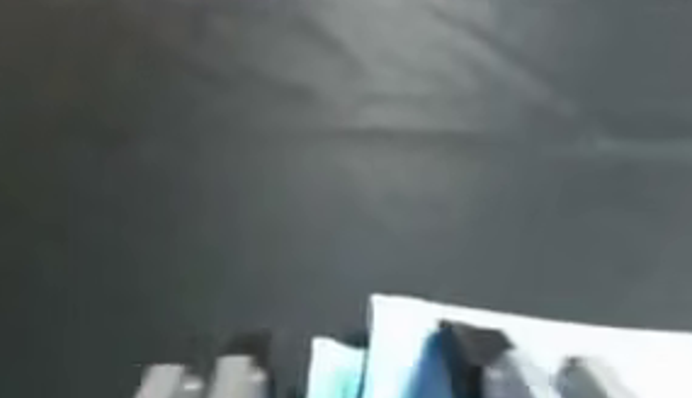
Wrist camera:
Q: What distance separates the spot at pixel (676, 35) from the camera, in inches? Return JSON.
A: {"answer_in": 18.1}
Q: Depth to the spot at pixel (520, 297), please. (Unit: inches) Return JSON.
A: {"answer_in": 10.7}
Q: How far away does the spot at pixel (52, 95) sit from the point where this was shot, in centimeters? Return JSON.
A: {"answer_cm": 34.2}
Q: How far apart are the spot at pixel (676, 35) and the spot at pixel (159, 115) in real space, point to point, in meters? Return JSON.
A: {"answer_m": 0.303}
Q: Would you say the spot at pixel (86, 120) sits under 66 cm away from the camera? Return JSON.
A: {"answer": true}
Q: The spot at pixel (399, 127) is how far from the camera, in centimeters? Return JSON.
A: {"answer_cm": 35.0}
